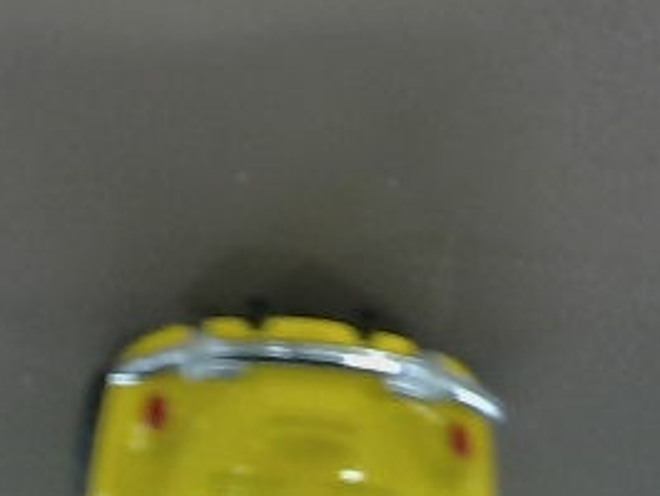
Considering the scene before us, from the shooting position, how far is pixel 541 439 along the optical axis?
0.16 meters

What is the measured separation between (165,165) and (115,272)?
17 mm

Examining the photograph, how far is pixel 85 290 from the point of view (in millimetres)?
137

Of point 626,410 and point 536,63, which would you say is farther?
point 626,410

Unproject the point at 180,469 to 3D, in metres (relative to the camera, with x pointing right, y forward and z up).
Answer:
(-0.016, 0.125, -0.023)

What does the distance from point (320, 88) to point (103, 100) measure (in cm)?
2.3

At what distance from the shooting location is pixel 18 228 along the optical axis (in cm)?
13.0

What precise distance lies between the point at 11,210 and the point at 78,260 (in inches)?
0.41

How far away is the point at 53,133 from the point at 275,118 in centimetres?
2.4

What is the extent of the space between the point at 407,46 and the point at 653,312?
0.159 feet

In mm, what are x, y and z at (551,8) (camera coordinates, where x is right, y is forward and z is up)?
(21, 112, 23)

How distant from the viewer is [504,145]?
12.4 centimetres

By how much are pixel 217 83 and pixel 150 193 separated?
0.66 inches

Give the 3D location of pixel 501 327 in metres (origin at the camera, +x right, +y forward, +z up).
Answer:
(0.020, 0.143, -0.009)

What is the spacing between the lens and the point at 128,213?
0.13 meters

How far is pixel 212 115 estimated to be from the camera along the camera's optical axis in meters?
0.12

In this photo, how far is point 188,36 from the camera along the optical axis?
0.11 m

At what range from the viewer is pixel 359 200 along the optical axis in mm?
129

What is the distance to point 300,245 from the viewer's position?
0.13 m

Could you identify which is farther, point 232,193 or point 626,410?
point 626,410

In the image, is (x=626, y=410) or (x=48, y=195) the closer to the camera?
(x=48, y=195)
